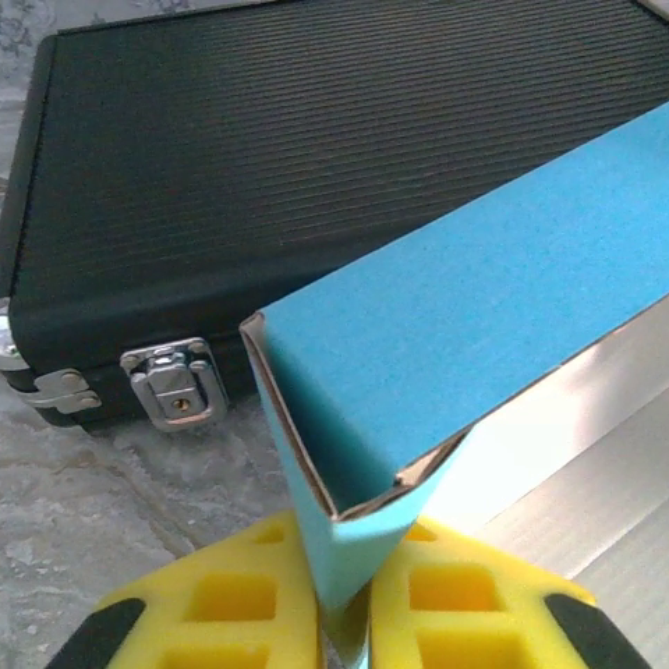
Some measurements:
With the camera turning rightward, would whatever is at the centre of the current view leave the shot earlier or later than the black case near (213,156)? later
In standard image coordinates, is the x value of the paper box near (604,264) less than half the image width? no
